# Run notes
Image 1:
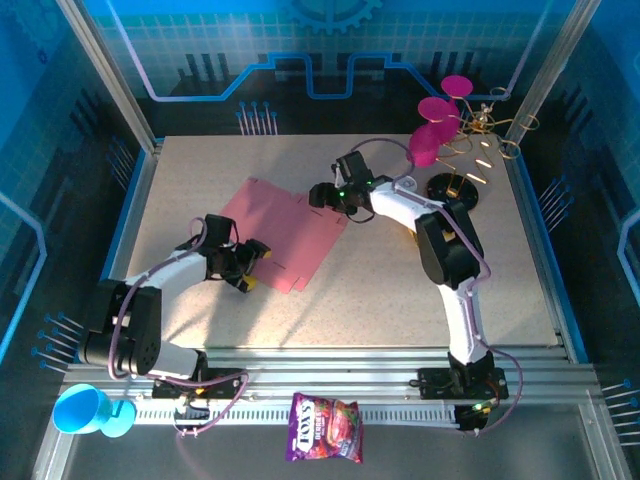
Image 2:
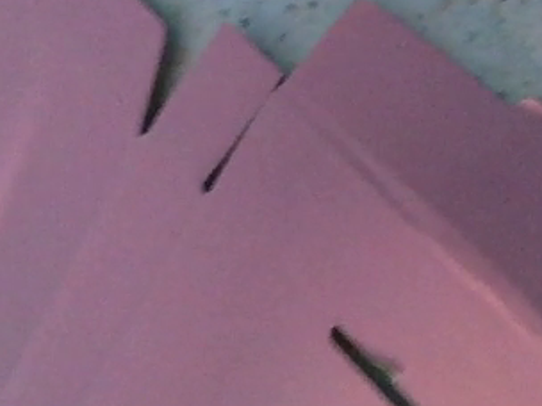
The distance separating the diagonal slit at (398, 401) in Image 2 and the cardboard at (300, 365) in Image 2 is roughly 2.6 cm.
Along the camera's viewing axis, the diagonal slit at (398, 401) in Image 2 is 14.6 cm out.
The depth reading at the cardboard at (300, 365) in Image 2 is 16.2 cm.
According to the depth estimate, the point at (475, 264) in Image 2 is 13.7 cm from the camera.
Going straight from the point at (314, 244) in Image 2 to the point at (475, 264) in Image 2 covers 3.9 cm.
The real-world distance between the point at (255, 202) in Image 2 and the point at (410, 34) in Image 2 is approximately 5.5 cm.
